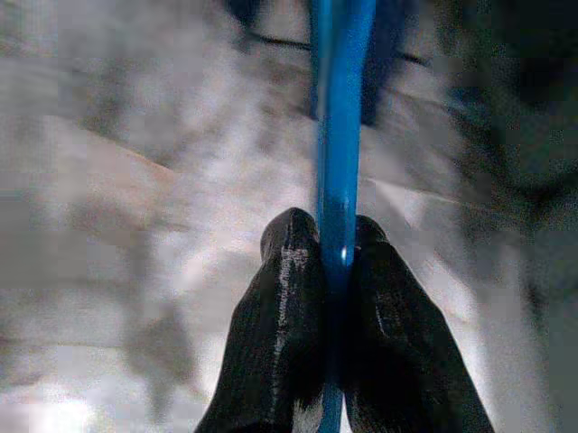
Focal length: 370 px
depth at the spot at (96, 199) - 808 millimeters
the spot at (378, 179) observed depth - 882 millimeters
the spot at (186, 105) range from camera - 892 millimeters
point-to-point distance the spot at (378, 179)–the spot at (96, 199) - 652 millimeters
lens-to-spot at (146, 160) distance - 838 millimeters
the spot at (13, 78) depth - 859 millimeters
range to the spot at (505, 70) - 881 millimeters
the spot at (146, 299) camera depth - 728 millimeters
